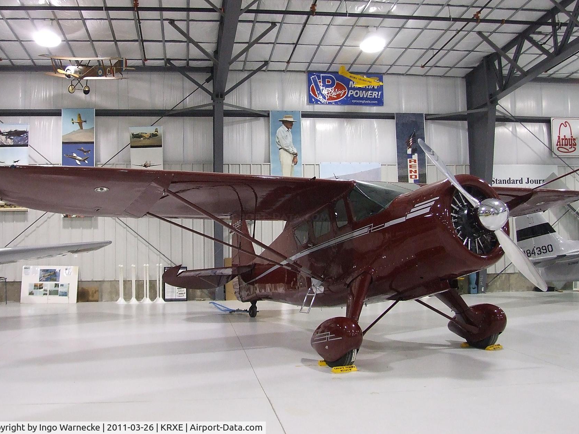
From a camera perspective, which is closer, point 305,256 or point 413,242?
point 413,242

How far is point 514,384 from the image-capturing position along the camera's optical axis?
11.4 ft

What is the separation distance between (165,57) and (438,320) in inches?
470

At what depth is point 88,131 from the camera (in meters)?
14.0

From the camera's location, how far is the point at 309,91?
49.9 ft

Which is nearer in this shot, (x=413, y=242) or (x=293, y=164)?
(x=413, y=242)

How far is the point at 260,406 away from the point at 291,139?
499 inches

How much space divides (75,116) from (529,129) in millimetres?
17305

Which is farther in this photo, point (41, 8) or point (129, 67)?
point (129, 67)

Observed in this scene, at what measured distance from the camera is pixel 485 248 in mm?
4060

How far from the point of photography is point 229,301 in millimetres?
13190

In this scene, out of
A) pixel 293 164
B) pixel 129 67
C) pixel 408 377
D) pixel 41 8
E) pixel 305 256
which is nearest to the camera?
pixel 408 377

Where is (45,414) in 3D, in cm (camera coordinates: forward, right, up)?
(276, -170, -138)

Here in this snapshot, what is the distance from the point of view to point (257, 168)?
48.7ft

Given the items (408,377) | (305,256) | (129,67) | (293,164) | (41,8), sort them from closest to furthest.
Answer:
1. (408,377)
2. (305,256)
3. (41,8)
4. (129,67)
5. (293,164)

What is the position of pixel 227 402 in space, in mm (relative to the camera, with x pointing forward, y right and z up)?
(3029, -471, -1399)

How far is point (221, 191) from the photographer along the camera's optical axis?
5.45 m

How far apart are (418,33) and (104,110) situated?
36.0 feet

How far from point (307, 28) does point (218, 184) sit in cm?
936

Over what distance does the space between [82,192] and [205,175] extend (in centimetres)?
142

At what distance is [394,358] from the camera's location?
15.1 feet

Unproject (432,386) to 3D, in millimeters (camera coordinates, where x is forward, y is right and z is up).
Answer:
(3441, 1196, -1424)

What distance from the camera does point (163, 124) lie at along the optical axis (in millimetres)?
14548
